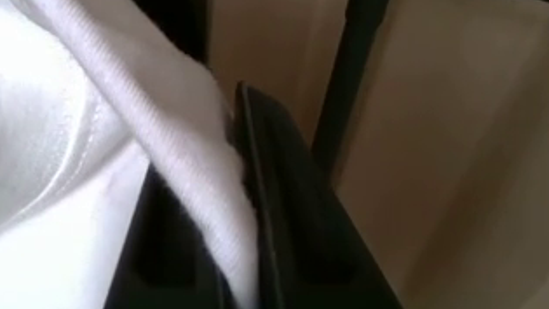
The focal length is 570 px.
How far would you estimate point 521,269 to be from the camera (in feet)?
2.026

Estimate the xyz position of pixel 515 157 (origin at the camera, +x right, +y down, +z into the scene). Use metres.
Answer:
(0.208, 0.002, 0.538)

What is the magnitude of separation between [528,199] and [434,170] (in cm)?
8.5

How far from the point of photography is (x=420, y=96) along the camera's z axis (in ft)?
1.798

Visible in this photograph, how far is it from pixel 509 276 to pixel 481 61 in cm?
25.4

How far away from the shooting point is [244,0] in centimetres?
59.4

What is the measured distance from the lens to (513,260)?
0.616m

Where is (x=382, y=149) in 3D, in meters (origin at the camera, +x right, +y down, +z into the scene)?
(0.108, -0.006, 0.613)

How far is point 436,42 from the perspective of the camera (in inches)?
19.81

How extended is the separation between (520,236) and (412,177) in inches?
4.41

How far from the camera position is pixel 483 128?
1.755 ft

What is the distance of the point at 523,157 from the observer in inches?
21.00

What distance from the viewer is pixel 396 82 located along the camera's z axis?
0.551 metres

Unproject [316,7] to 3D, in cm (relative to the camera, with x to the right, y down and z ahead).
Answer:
(3.8, -14.3, 55.9)

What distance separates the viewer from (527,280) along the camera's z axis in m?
0.623
